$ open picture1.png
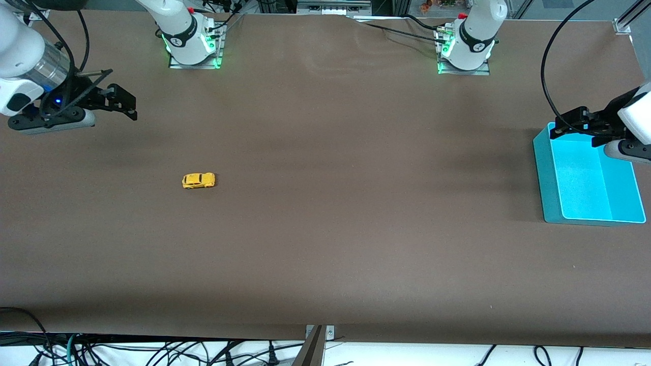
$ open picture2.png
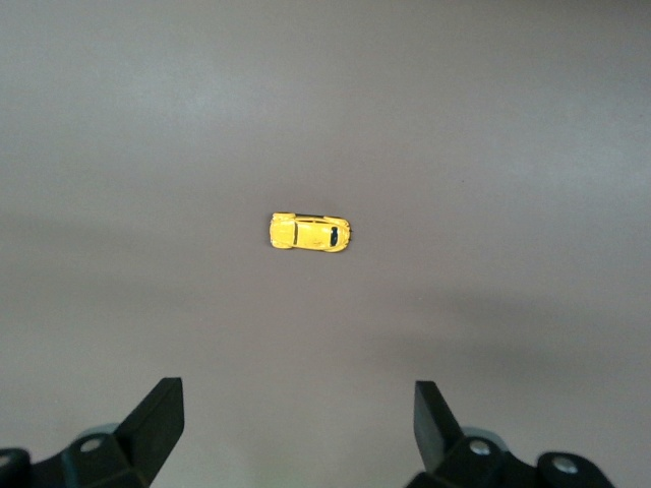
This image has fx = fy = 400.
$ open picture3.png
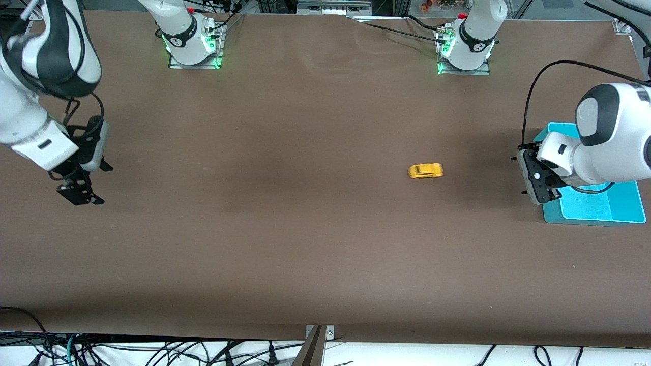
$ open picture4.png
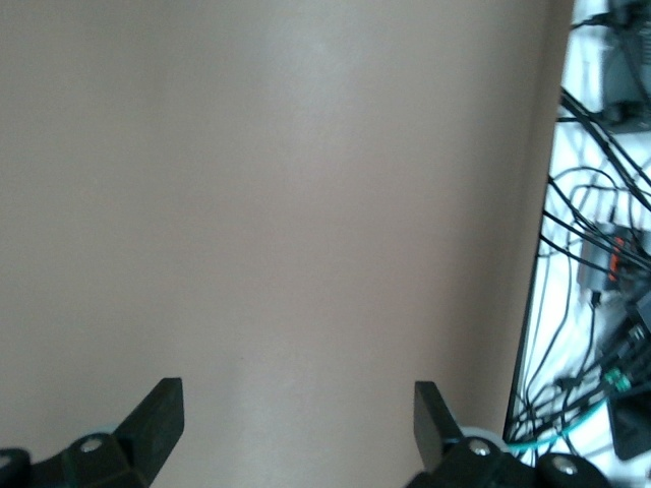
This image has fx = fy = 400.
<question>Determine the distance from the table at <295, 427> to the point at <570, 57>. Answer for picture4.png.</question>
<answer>About 558mm.</answer>
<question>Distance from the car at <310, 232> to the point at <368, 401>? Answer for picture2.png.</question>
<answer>About 271mm.</answer>
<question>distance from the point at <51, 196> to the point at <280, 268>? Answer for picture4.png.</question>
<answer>About 244mm.</answer>
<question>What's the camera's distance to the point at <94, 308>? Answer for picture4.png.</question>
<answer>About 410mm.</answer>
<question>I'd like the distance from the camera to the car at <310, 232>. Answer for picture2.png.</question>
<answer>About 504mm.</answer>
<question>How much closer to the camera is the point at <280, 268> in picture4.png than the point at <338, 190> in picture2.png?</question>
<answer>79mm.</answer>
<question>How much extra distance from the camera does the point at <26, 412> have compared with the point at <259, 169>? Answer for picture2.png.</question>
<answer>About 82mm.</answer>
